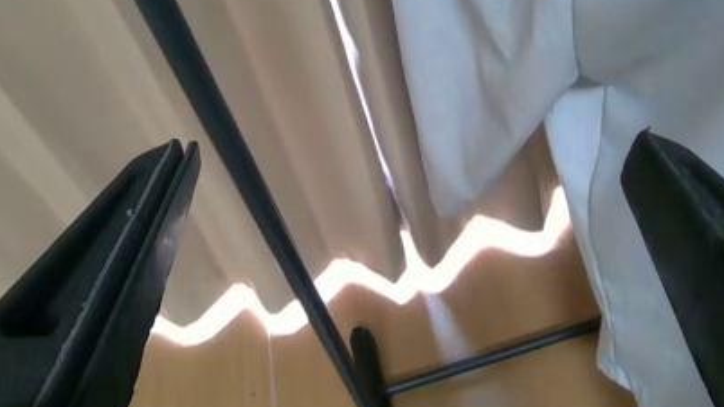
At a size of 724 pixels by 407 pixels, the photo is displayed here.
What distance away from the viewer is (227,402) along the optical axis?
92.2 centimetres

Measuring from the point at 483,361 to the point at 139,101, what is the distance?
0.595 m

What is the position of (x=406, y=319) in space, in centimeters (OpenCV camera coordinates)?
(7.1, 18.5, 94.8)

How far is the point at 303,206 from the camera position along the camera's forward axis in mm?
780

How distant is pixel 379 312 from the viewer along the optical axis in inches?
38.08

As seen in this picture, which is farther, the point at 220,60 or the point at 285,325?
the point at 285,325

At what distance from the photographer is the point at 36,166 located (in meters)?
0.653

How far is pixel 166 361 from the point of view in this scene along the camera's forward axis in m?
0.994

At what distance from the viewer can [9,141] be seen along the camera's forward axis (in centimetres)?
62.4

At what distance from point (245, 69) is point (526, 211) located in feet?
1.665

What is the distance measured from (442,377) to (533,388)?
131 mm

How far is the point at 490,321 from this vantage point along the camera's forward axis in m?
0.911

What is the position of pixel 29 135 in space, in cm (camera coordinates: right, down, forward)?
(-35.7, -7.3, 62.5)

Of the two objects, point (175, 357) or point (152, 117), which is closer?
point (152, 117)

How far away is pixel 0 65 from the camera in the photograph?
564mm

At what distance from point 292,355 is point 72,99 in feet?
1.727

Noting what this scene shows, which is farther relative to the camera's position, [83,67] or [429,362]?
[429,362]

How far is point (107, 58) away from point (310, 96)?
211 mm

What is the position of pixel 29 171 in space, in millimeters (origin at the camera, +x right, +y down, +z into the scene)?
(-373, -36, 655)

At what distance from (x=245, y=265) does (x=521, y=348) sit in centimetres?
42.7

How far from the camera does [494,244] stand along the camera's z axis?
0.992 meters
